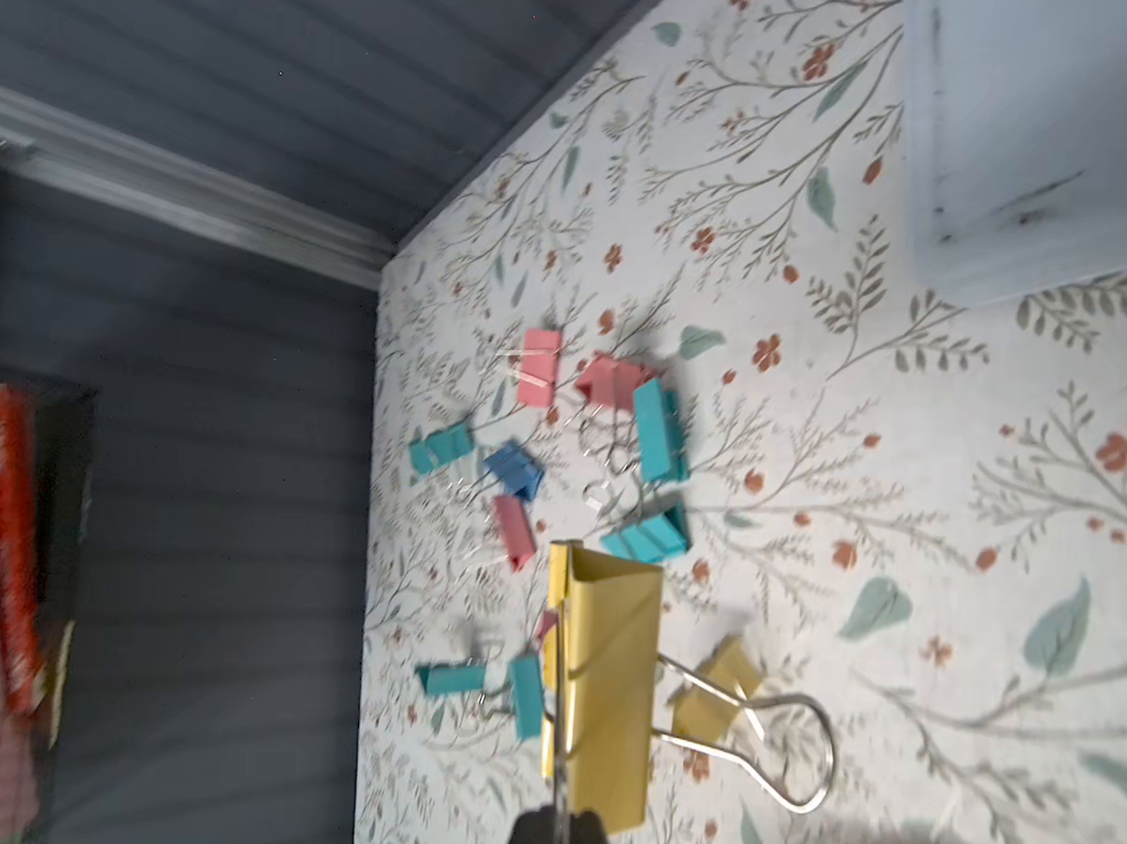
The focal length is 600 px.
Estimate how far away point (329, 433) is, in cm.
68.6
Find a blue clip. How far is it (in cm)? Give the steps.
Position in the image: (653, 403)
Edge pixels: (655, 379), (665, 480)
Size in the image = sqrt((665 - 655)^2 + (480 - 379)^2) = 101 px
Actual size: about 5.3 cm
Depth = focal length * actual size / size in the image = 600 * 5.3 / 101 = 31.5 cm
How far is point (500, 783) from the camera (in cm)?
45.2
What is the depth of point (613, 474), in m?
0.39
